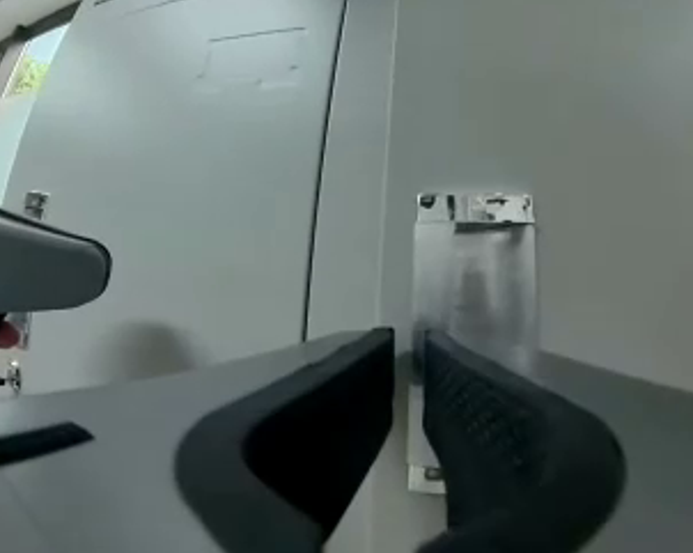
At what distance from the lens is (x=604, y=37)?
108 mm

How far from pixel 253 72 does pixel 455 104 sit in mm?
109

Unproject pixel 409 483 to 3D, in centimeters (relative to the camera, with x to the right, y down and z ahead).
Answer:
(2.3, 9.0, 14.8)

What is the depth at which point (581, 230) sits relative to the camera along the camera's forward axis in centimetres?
11.4

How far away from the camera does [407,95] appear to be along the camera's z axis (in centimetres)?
13.7

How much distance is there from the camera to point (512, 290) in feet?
0.426

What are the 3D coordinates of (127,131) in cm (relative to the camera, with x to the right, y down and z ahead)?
(-13.7, -7.7, 18.8)

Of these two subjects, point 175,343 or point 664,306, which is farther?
point 175,343

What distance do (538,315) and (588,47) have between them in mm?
126

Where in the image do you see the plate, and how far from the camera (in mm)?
(473, 283), 132 mm

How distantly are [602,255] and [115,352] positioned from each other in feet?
0.760

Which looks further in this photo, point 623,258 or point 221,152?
point 221,152

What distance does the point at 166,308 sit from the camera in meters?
0.170

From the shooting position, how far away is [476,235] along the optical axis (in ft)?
0.434

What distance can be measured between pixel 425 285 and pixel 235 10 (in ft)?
0.641

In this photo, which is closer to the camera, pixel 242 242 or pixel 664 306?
pixel 664 306

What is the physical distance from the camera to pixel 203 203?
16.6 centimetres

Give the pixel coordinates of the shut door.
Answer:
(652, 237)

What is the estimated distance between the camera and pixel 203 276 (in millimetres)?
164
